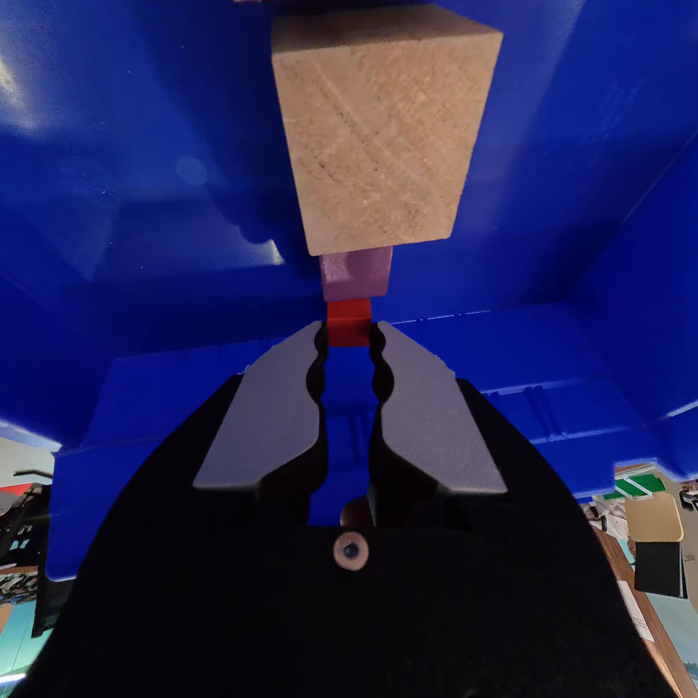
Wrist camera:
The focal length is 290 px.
- Depth check: which is nearer the camera, point (x=418, y=153) or the red cube @ (x=347, y=328)? Answer in a sentence.
- Measured from the camera, the closer of point (x=418, y=153) and the red cube @ (x=347, y=328) is point (x=418, y=153).
- Could you work out the distance between point (x=518, y=107) and point (x=418, y=153)? [m] Answer in a sentence.
- distance from point (x=518, y=107) to point (x=418, y=153) is roughly 0.062 m
- Ranking point (x=303, y=645) and point (x=389, y=348) by distance from the camera, which comes out farther? Answer in a sentence.
- Between point (x=389, y=348) and point (x=303, y=645), the one that lies farther from the camera is point (x=389, y=348).
- Depth reading at point (x=592, y=30)? [m] Answer in a sentence.
- The camera depth at point (x=592, y=30) is 0.079 m.
- Length of the straight line joining point (x=592, y=30) and the red cube @ (x=347, y=328)? [m] Answer in a sentence.
- The distance separating point (x=592, y=30) and the red cube @ (x=347, y=328) is roughly 0.115 m.
- the depth at point (x=236, y=60)? [m] Answer in a sentence.
- Looking through the camera, point (x=236, y=60) is about 0.075 m away.
